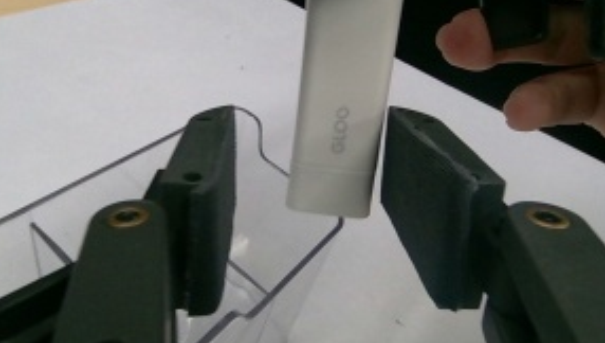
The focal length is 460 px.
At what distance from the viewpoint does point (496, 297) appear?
3.09 inches

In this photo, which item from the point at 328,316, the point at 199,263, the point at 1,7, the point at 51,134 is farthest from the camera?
the point at 1,7

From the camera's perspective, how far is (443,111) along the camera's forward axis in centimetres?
42.7

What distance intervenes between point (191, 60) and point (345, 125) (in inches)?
11.98

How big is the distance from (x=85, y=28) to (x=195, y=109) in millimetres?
133

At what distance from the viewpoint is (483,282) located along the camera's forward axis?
0.08 metres

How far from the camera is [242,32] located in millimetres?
433

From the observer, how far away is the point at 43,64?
0.32m

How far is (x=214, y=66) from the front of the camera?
1.240ft

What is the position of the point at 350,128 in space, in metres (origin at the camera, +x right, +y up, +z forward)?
(0.010, 0.010, 0.102)

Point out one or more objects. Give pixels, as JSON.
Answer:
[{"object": "clear plastic holder", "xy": [254, 310]}]

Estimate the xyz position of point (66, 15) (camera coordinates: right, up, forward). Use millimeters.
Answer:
(-203, 134, 374)

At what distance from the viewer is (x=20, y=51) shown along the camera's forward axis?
324mm

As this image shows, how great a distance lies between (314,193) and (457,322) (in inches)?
7.34

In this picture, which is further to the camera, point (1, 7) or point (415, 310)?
point (1, 7)

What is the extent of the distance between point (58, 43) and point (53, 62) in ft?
0.09

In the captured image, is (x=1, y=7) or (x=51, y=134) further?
(x=1, y=7)

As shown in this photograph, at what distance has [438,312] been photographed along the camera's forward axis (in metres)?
0.26
